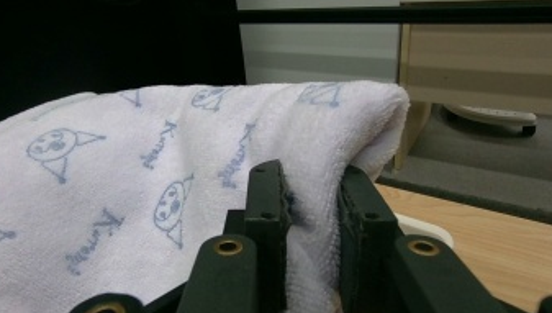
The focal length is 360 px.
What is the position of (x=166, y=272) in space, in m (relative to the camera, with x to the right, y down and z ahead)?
(-0.032, 0.034, 0.104)

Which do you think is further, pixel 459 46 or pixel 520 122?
pixel 520 122

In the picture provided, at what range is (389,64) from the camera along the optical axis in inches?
51.66

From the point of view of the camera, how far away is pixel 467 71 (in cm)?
120.9

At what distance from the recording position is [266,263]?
7.6cm

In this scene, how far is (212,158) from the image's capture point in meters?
0.132

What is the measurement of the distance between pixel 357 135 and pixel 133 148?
0.319 ft

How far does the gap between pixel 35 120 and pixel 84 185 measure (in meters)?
0.056

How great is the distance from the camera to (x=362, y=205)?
0.081 meters

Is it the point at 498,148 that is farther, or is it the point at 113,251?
the point at 498,148

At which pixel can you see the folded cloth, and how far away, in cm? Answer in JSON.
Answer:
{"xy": [130, 187], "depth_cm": 13.4}

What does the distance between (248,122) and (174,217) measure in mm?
45

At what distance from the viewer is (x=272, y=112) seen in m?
0.125

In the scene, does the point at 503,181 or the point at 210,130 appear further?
the point at 503,181

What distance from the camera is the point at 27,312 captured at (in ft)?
0.313

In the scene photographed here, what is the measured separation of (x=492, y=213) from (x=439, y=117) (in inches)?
63.46

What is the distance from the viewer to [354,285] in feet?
0.258

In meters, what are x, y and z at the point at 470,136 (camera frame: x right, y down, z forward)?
(0.914, -0.092, 1.674)
